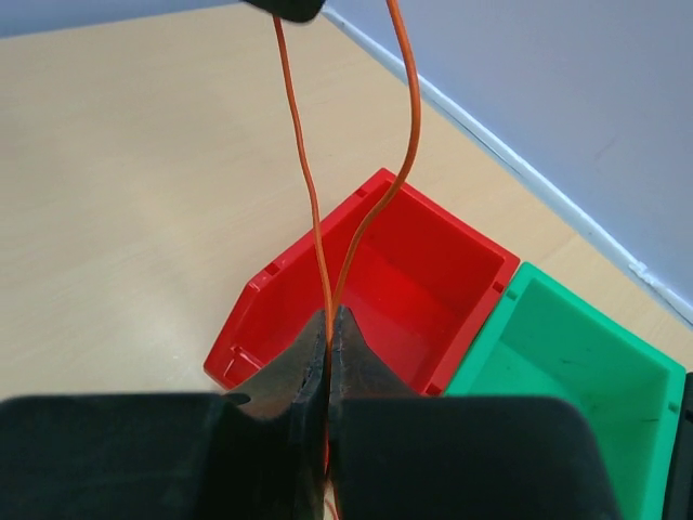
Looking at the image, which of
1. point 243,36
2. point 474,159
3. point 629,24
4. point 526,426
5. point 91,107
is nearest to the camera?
point 526,426

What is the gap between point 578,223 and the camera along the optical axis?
45.7 centimetres

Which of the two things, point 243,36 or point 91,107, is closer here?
point 91,107

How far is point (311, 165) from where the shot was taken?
415 millimetres

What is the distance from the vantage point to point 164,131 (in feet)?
1.316

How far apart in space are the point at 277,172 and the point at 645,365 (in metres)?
0.324

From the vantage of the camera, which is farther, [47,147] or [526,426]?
[47,147]

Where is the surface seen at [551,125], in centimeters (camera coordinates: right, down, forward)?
(21.6, -14.6, 45.1)

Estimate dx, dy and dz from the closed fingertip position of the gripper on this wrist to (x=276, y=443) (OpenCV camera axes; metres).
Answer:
(-0.003, 0.001, -0.102)

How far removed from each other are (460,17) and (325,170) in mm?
248

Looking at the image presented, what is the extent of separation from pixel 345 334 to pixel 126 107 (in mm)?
402

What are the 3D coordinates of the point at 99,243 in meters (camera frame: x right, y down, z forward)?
(-0.189, -0.015, 0.321)

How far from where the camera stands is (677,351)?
1.220 ft

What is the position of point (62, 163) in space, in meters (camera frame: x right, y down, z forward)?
(-0.241, -0.084, 0.357)

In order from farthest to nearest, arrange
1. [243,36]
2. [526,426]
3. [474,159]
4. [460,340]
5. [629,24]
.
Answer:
1. [243,36]
2. [474,159]
3. [629,24]
4. [460,340]
5. [526,426]

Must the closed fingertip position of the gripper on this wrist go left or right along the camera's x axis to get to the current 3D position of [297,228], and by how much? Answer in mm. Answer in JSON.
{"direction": "left", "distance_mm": 39}

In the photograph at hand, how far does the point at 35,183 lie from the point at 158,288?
14.3 cm

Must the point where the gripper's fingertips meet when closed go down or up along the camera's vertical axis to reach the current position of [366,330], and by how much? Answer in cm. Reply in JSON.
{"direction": "down", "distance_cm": 3.2}

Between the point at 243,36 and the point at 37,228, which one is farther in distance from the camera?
the point at 243,36

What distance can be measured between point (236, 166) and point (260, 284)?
0.628 ft

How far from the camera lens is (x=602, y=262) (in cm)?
41.7

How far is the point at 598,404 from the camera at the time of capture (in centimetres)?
31.1

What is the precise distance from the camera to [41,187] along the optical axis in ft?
1.111

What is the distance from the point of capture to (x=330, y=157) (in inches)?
16.78

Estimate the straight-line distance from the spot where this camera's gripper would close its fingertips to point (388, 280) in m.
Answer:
0.207

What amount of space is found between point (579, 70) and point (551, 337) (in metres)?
0.271

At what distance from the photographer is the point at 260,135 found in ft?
1.390
